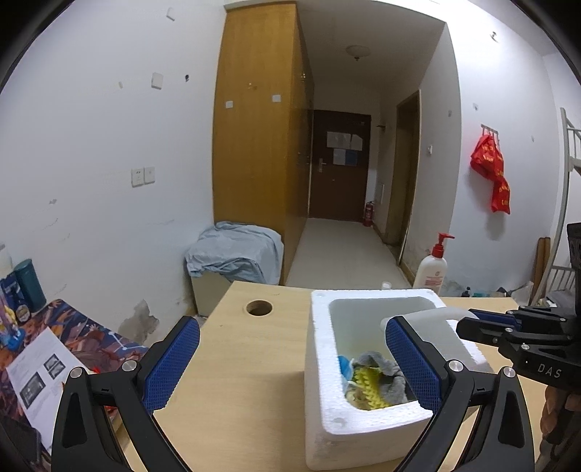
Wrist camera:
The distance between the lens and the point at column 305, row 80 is 192.5 centimeters.
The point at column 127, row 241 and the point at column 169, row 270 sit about 39.2 centimeters from each other.
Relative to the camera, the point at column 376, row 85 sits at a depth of 280.7 centimeters.
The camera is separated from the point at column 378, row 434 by 10.9 centimeters.
